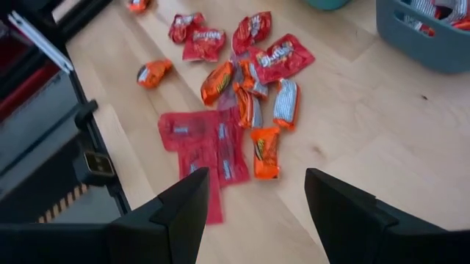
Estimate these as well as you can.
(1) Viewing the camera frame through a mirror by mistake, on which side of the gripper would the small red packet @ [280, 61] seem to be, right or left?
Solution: left
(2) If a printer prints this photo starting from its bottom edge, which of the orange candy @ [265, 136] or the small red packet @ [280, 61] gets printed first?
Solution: the orange candy
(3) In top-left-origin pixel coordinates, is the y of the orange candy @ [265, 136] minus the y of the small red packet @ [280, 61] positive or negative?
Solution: positive
